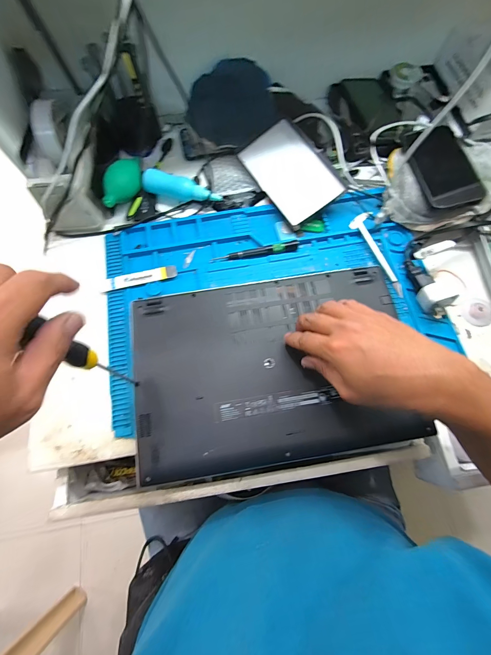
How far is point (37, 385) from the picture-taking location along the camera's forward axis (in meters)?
0.177

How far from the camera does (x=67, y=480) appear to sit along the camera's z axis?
374 mm

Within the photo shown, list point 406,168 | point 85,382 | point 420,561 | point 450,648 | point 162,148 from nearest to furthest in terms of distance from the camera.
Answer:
point 450,648 < point 420,561 < point 85,382 < point 406,168 < point 162,148

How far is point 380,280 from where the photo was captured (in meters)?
0.409

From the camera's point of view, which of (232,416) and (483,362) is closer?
(232,416)

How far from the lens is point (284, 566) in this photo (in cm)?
25.8

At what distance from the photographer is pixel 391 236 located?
1.495 ft

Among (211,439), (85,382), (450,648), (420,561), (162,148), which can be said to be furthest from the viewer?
(162,148)

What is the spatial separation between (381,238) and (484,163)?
0.169 meters

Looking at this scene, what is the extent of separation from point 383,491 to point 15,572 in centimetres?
125.5

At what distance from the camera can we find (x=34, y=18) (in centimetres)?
36.2

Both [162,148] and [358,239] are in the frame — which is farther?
[162,148]

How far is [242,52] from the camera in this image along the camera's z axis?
62.9 cm

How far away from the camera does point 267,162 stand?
18.78 inches

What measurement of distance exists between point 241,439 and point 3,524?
1.236 metres

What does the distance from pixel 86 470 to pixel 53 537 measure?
91.1 cm

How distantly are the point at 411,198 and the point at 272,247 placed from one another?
227 millimetres

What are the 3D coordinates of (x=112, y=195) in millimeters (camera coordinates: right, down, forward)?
(-204, -204, 442)

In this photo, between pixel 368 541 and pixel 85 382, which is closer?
pixel 368 541

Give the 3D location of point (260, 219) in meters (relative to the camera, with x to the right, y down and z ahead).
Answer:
(0.024, -0.174, 0.462)

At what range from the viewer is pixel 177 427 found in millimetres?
341

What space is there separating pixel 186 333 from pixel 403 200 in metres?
0.388

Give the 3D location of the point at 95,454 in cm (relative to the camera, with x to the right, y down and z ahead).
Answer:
(-18.6, 15.7, 35.6)
